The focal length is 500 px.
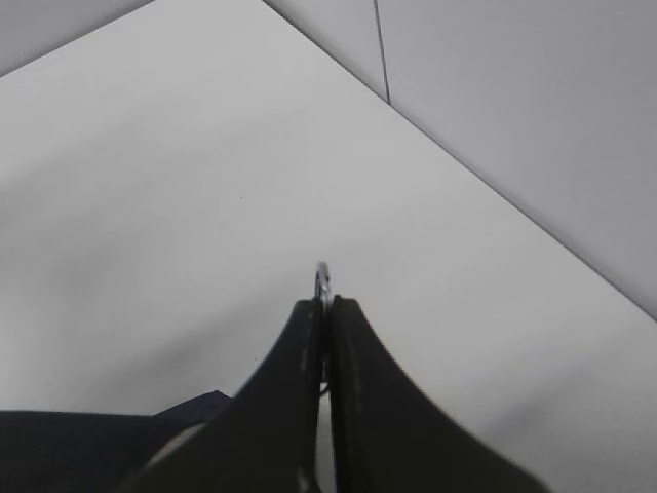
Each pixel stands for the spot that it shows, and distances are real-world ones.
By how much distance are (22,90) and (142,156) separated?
10.87 inches

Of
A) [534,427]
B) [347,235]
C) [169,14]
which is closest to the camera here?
[534,427]

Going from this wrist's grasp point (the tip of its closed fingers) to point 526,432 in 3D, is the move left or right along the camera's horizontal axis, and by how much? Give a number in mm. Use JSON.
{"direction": "right", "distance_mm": 104}

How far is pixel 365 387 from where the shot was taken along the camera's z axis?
8.0 centimetres

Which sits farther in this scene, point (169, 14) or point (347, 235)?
point (169, 14)

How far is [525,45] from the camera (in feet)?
0.972

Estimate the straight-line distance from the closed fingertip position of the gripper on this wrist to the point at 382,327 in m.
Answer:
0.215

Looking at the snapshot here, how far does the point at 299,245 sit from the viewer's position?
389mm

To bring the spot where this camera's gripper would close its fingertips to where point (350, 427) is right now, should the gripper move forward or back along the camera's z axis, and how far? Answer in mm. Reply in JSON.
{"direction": "back", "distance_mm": 52}

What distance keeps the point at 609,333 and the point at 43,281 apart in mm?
423

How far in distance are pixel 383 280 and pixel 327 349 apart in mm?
253

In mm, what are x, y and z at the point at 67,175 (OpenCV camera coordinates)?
(-267, -53, 513)

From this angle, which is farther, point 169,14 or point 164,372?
point 169,14

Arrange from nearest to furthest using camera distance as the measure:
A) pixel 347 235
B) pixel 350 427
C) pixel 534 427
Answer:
pixel 350 427 < pixel 534 427 < pixel 347 235

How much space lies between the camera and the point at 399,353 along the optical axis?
0.315m

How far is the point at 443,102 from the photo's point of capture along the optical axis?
403 millimetres

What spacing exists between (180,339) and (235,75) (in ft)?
1.053

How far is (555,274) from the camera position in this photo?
1.068 ft

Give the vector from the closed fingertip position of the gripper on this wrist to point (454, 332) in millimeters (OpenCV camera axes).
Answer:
(78, 40, 193)

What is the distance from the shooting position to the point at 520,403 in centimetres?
27.9

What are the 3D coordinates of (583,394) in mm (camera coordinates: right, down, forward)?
(137, 91, 275)

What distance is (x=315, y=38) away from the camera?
1.889ft

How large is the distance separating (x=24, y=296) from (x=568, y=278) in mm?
417

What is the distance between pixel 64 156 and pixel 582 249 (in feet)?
1.635

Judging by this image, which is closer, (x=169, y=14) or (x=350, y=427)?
(x=350, y=427)

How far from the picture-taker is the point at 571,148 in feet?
0.996

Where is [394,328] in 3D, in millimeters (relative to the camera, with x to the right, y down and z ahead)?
(41, 65, 327)
